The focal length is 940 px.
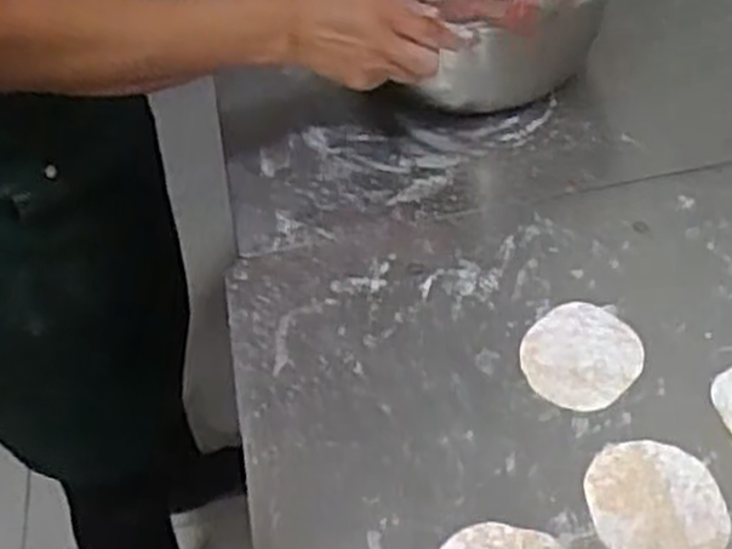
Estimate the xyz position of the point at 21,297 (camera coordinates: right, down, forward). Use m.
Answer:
(-0.281, 0.019, 0.805)

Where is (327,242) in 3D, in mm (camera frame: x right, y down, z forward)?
(-28, -24, 737)

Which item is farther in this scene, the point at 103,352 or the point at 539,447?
the point at 103,352

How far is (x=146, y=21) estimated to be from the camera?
2.188 feet

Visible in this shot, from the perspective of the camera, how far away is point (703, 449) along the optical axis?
22.44 inches

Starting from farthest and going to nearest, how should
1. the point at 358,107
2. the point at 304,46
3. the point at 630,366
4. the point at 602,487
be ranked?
1. the point at 358,107
2. the point at 304,46
3. the point at 630,366
4. the point at 602,487

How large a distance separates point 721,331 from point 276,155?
395mm

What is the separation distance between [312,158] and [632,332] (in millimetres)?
320

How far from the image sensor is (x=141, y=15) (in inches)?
26.23

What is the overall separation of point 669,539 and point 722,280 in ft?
0.705

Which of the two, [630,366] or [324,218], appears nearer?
[630,366]

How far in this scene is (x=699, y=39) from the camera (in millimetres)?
898

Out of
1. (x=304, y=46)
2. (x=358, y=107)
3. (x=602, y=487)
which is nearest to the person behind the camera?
(x=602, y=487)

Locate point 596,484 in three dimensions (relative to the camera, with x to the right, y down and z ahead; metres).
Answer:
(0.142, 0.129, 0.564)

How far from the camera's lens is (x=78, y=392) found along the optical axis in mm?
902

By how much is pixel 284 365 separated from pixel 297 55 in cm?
24.0

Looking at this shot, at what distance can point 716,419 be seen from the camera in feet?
1.914

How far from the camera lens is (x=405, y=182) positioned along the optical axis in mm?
779

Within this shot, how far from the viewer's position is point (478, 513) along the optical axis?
0.560 metres

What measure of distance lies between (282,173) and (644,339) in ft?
1.093

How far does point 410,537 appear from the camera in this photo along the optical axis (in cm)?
55.4

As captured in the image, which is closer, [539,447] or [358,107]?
[539,447]

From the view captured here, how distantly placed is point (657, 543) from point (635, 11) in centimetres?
58.0
